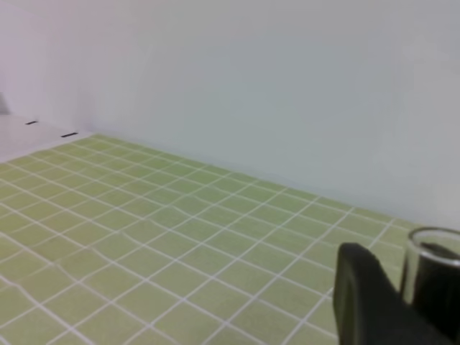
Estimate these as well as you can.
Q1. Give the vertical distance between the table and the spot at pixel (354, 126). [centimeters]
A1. 9.5 centimeters

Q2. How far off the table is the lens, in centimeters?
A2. 24.0 centimeters

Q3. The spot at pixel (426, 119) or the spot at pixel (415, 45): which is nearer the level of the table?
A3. the spot at pixel (426, 119)

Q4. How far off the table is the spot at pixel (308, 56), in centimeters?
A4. 17.0 centimeters

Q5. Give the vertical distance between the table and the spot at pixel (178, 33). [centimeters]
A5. 18.9 centimeters

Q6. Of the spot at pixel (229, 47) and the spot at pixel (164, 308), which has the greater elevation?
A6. the spot at pixel (229, 47)

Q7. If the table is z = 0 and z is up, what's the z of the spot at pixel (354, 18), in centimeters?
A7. 21.3 centimeters

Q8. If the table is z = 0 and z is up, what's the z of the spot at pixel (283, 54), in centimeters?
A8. 17.0 centimeters

